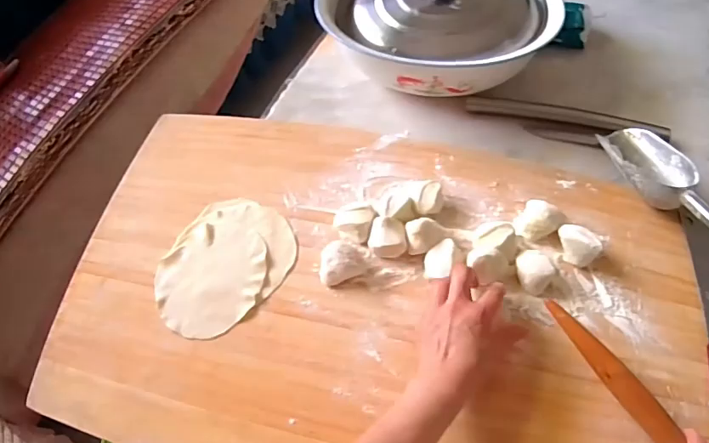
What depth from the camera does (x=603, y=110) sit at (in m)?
0.759

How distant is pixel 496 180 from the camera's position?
27.05 inches

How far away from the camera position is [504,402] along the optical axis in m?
0.514

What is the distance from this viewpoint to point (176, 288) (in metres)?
0.639

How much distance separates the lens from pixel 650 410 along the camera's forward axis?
45.6 cm

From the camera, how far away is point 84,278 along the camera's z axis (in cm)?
67.6

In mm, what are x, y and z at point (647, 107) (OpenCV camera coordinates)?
(465, -214, 760)

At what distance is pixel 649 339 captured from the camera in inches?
21.32

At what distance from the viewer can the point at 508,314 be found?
552 millimetres

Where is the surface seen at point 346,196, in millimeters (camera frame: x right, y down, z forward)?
(-10, -33, 691)

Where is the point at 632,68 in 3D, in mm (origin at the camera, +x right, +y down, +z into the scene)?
(471, -301, 818)

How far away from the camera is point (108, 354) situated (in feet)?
1.970
